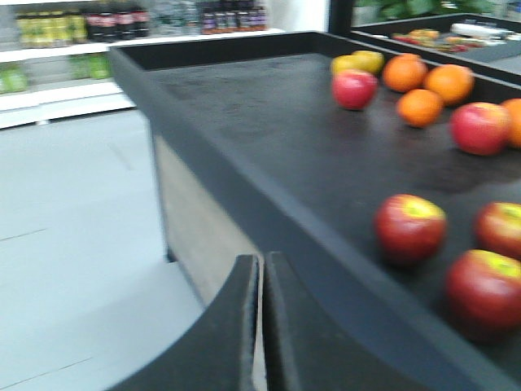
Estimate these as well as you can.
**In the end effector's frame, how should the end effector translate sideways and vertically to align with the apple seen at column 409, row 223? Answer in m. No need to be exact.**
right: 0.17 metres, down: 0.13 metres

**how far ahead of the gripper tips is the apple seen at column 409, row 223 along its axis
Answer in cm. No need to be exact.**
30 centimetres

